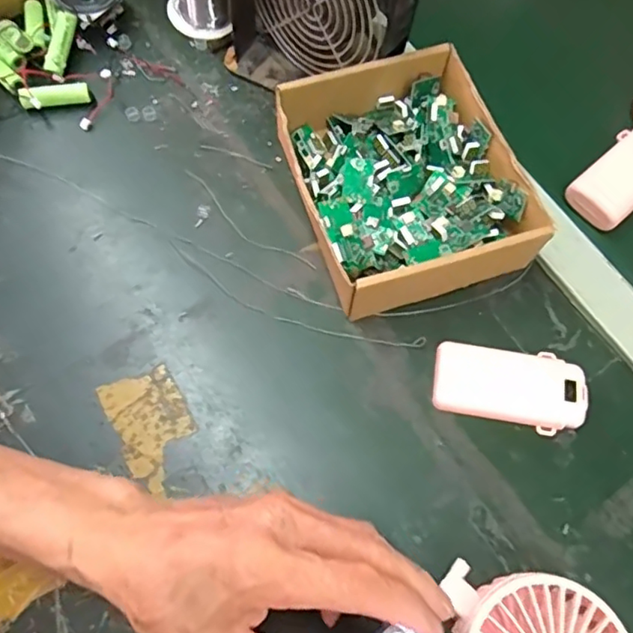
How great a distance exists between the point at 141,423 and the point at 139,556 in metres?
0.108

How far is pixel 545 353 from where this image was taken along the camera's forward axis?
37.7 cm

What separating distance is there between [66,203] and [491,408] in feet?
1.058

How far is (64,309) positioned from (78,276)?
0.083 ft

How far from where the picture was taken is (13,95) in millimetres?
435

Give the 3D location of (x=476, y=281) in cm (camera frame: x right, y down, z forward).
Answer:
(10.9, -2.4, 39.0)

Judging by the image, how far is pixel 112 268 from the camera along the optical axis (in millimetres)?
393

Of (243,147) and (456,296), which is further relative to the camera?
(243,147)

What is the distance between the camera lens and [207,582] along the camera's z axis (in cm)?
24.2

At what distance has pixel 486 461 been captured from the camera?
35.8 centimetres

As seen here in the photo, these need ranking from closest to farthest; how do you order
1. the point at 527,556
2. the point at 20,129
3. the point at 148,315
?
the point at 527,556
the point at 148,315
the point at 20,129

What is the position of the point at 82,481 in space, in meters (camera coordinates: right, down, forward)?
(-0.117, 0.083, 0.292)

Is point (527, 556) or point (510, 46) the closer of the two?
point (527, 556)

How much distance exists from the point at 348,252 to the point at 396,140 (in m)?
0.105

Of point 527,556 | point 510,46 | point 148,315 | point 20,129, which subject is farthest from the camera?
point 510,46

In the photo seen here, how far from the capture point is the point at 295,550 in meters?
0.243

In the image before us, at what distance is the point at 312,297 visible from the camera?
38.8 cm

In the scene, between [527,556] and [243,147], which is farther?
[243,147]

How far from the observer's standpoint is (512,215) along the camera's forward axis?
38.5 centimetres

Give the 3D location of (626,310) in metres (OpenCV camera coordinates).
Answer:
(0.213, -0.004, 0.393)

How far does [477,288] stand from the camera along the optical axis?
0.398 meters

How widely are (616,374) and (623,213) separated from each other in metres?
0.122
